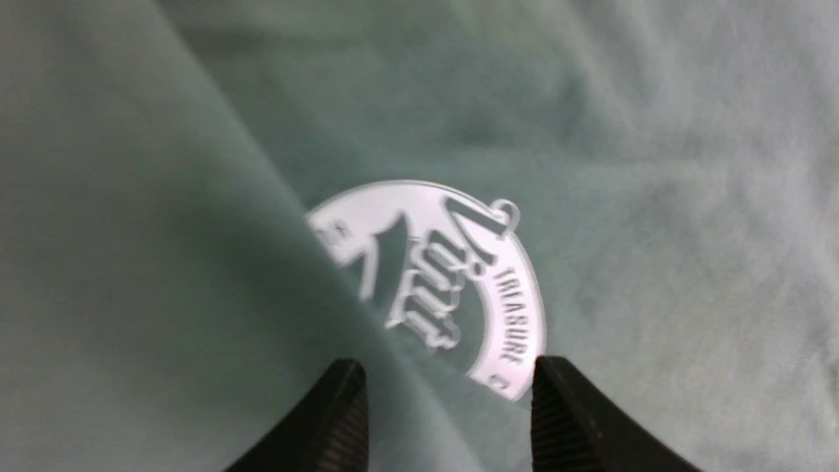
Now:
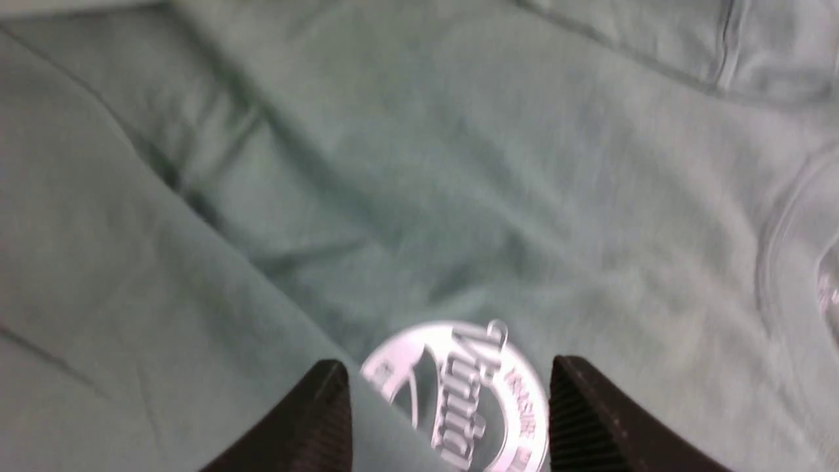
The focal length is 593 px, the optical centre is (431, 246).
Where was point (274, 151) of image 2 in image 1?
out of view
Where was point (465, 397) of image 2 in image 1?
[441, 290]
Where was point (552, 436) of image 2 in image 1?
on the gripper
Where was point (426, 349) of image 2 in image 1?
[401, 217]
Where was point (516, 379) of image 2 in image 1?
[512, 282]
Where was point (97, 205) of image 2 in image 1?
out of view
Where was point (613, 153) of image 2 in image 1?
out of view
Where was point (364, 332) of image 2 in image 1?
[324, 169]
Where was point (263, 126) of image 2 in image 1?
out of view
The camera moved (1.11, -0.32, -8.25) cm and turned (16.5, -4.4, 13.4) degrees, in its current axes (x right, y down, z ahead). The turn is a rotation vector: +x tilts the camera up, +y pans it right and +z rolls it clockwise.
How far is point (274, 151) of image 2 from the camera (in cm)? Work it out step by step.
Match in image 1: out of view, so can't triangulate
Depth by eye: about 26.2 cm
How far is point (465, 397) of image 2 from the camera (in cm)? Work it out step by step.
Match in image 1: (441, 290)
Lens distortion: small
With the camera's turn undone = (441, 290) rotated by (-16.5, 4.4, -13.4) degrees = (520, 460)
Disparity in y = 460 - 397 = 63 px
Pixels from centre = 460 - 246 = 214 px
Depth = (focal length * move down - pixels from centre * move ahead) / disparity = (593 * (-0.32) - 214 * (-8.25)) / 63 = (-189.76 - (-1765.5)) / 63 = 1575.74 / 63 = 25.0 cm
